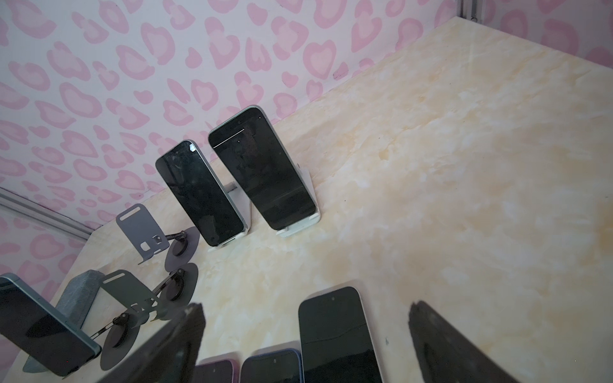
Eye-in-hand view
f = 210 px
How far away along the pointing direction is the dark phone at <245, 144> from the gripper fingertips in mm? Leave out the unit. 177
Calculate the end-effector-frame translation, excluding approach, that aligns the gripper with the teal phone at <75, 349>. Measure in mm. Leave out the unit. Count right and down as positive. (-309, 216)
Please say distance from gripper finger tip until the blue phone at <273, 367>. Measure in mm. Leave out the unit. 166
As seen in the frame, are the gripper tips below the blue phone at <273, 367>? no
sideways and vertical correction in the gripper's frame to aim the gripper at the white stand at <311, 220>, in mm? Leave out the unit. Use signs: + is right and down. (8, 73)
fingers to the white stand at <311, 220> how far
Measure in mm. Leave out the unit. 197
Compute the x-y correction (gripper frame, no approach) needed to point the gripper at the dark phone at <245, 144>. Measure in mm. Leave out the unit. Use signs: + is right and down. (-68, -25)
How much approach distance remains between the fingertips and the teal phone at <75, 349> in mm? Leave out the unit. 105
